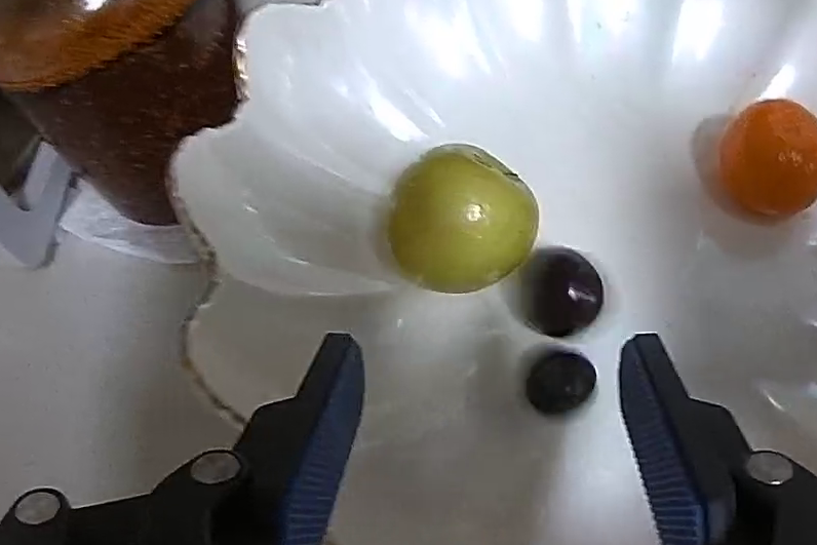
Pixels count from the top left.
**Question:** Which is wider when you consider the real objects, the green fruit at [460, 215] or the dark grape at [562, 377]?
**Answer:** The green fruit.

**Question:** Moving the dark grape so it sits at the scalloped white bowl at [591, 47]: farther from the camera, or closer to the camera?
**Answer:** Farther.

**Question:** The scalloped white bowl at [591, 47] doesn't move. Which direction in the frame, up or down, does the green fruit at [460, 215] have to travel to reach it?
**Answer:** Up.

